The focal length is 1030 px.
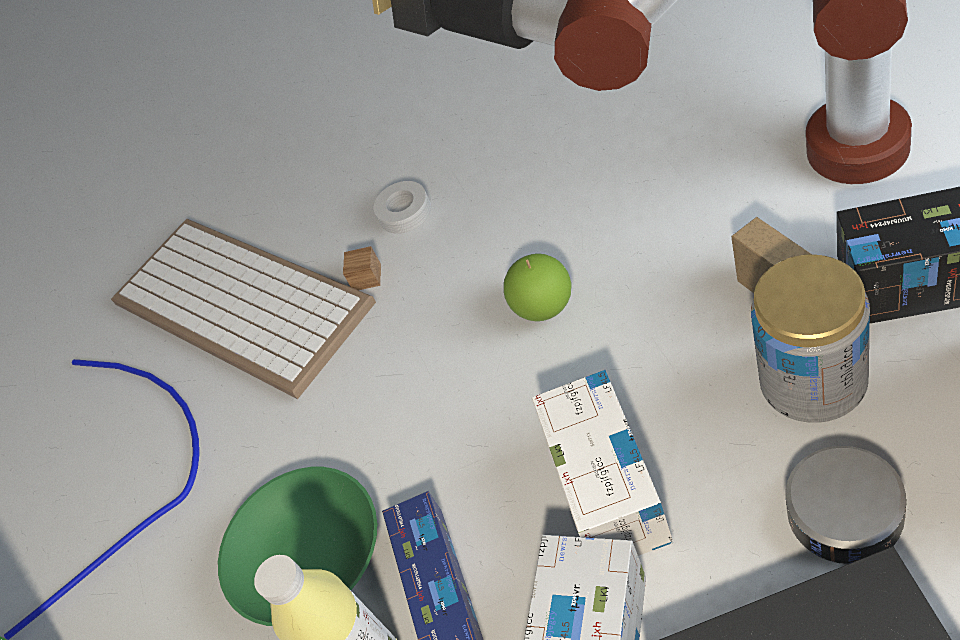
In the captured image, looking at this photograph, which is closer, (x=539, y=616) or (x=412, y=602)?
(x=539, y=616)

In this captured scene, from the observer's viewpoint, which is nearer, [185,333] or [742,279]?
[742,279]

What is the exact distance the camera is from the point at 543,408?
0.840 meters

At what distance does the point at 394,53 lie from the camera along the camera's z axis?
51.78 inches

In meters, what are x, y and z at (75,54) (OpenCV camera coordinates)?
(-0.606, -0.398, 1.541)

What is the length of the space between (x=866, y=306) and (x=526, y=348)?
31.9cm

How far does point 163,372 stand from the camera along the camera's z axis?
108.8 cm

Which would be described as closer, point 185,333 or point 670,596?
point 670,596

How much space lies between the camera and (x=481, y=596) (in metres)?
0.834

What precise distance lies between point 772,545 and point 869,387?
0.162m

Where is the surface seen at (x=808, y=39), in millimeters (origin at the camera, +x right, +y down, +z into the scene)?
(357, -305, 1117)

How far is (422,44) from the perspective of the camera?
4.298 ft

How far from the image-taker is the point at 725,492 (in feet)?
2.720

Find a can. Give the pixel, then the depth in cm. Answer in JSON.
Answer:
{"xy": [845, 503], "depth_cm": 75.9}

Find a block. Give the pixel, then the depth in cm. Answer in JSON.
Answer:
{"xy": [362, 268], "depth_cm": 105.5}

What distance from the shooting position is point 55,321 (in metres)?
1.187

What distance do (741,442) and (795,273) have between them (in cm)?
15.3

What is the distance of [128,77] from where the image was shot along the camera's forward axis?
146.0cm

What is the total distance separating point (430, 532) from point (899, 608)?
1.168ft
